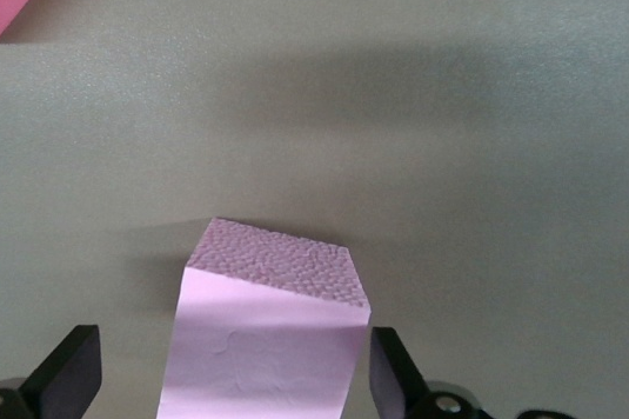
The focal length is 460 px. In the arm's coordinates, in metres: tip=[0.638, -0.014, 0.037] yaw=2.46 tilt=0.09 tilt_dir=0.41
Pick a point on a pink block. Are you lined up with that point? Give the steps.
Pink block: pixel (267, 359)
Where the gripper would land: (234, 352)
Gap right in the image: about 0.012 m
Gap up in the image: about 0.009 m
Image right, in the arm's axes = (cos(yaw), sin(yaw)) = (cos(2.46), sin(2.46)) = (-0.777, 0.630)
Image up, in the arm's axes = (-sin(yaw), cos(yaw)) = (-0.630, -0.777)
Move = gap right * image right + gap up * image up = 0.012 * (-0.777, 0.630) + 0.009 * (-0.630, -0.777) = (-0.015, 0.001) m
Target = tip + move = (0.638, -0.014) + (-0.015, 0.001) = (0.623, -0.013) m
Length of the move = sqrt((-0.015)^2 + 0.001^2) = 0.015 m
Lined up (within 0.02 m)? 0.015 < 0.02, so yes
